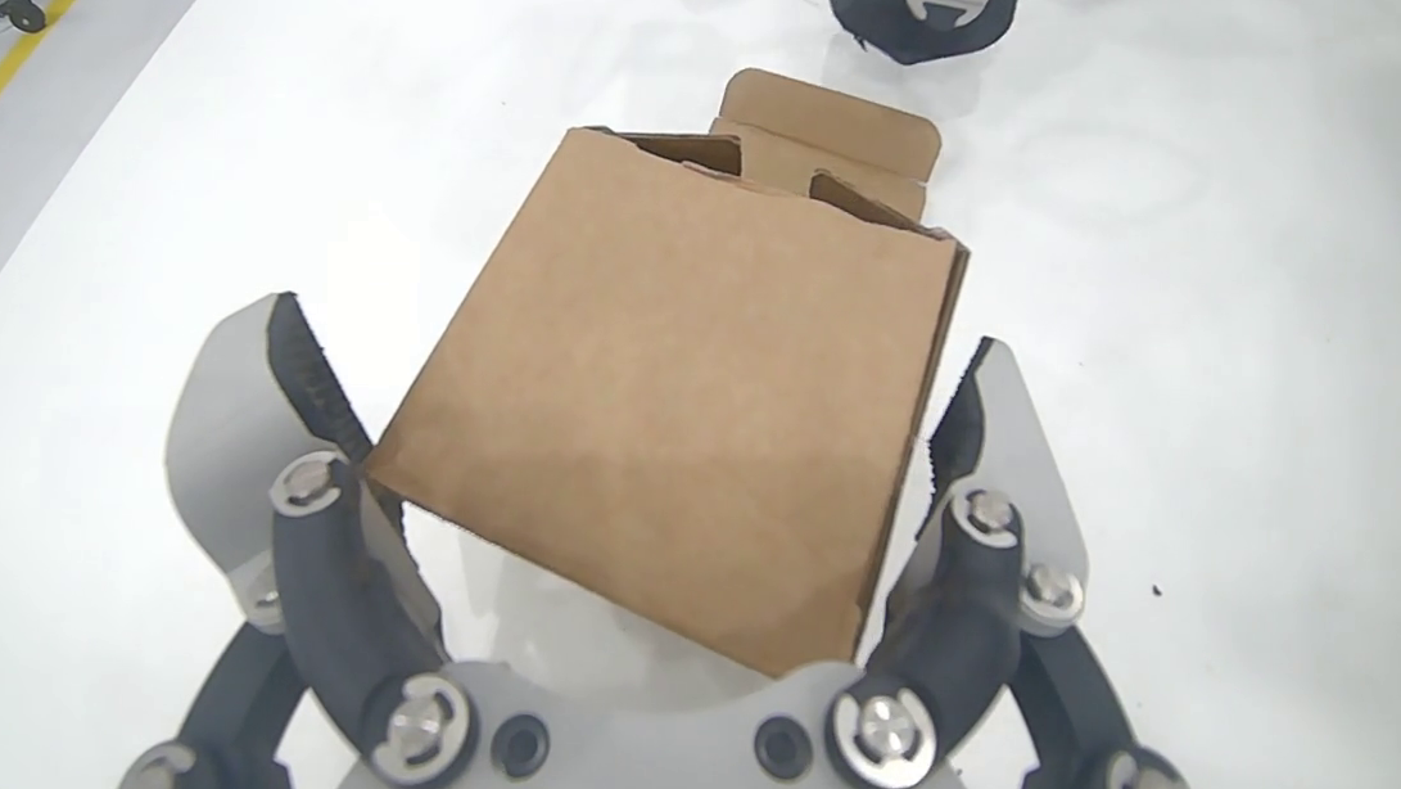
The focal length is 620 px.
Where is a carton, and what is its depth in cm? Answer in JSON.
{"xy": [673, 395], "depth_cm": 9.8}
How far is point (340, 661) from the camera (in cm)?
6.3
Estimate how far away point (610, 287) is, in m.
0.109
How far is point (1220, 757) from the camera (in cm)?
13.4
